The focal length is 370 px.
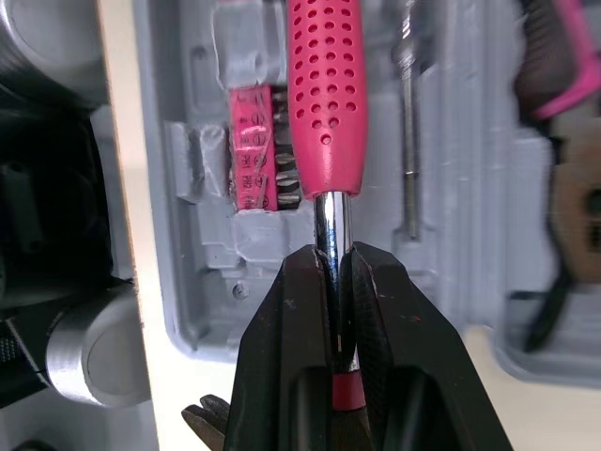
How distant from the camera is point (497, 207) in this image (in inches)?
4.83

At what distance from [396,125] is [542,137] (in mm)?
46

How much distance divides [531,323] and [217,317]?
0.123 metres

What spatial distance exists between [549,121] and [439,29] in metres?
0.047

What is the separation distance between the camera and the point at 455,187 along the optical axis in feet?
0.409

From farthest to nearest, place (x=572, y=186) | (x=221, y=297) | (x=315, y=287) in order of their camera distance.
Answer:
1. (x=221, y=297)
2. (x=572, y=186)
3. (x=315, y=287)

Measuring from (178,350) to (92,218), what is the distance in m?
0.184

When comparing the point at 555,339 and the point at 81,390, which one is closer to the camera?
the point at 555,339

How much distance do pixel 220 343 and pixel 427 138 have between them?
118 mm

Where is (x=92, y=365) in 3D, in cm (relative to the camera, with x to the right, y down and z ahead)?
(-15.0, 10.1, 25.9)

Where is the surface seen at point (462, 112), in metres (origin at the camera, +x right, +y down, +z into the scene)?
(0.054, -0.037, 0.121)

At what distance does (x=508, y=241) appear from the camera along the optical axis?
123 millimetres

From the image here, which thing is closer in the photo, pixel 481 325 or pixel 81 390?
pixel 481 325

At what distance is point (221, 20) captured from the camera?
139 mm

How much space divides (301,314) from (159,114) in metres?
0.123

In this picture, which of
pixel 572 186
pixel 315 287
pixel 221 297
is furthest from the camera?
pixel 221 297

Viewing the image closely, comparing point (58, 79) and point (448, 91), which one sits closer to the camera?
point (448, 91)

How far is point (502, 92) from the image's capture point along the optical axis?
11.8 centimetres

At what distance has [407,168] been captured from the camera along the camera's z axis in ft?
0.423

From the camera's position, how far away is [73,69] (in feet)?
0.822

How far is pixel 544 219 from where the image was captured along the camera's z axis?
0.120m

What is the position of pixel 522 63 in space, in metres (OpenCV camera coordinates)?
(0.071, -0.051, 0.116)

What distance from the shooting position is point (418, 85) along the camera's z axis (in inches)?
4.90
